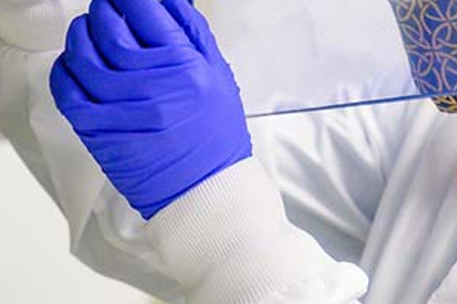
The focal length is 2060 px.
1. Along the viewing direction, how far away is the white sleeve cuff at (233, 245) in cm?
104.1 cm
